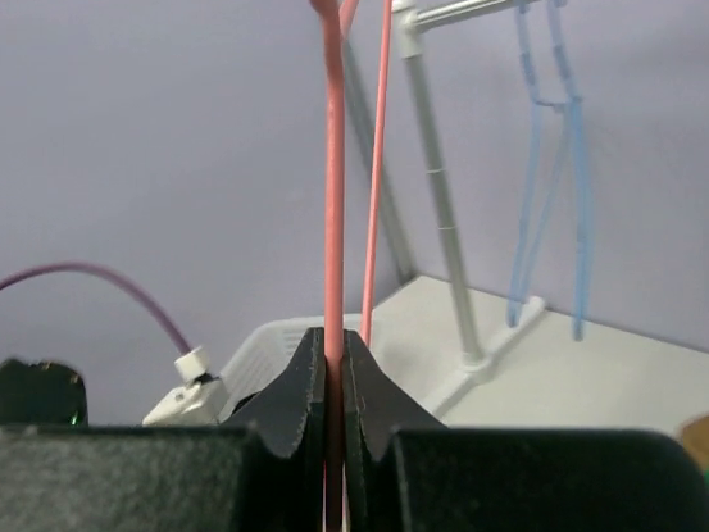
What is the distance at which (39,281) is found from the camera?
0.71 metres

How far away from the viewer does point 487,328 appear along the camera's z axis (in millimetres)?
873

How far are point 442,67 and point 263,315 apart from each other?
0.53m

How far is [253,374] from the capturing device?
2.768 ft

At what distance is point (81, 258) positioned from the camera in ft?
2.41

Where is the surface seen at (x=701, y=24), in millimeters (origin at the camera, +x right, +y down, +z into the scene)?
(348, -241, 513)

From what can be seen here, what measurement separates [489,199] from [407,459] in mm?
853

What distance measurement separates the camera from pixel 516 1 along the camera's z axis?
45.2 centimetres

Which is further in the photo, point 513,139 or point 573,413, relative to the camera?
point 513,139

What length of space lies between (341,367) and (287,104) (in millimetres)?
837

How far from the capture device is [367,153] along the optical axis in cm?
100.2

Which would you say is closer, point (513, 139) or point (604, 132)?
point (604, 132)

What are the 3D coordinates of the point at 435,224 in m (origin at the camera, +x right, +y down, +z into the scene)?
(0.158, -0.080, 0.995)

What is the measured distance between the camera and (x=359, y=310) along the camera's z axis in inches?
42.98

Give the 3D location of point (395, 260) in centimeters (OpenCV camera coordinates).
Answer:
(9.0, -1.1, 111.5)

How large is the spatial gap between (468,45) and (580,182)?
0.25 metres

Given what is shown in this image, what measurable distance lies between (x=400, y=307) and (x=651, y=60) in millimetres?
603

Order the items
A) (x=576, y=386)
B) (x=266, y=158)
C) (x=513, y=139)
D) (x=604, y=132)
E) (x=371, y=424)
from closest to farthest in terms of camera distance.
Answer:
1. (x=371, y=424)
2. (x=604, y=132)
3. (x=576, y=386)
4. (x=513, y=139)
5. (x=266, y=158)

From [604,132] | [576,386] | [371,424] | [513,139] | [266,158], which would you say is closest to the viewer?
[371,424]

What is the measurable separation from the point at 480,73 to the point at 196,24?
0.44 metres

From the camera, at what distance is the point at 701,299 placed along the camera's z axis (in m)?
0.66

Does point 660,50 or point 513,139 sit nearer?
point 660,50

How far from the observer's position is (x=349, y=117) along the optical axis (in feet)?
3.18
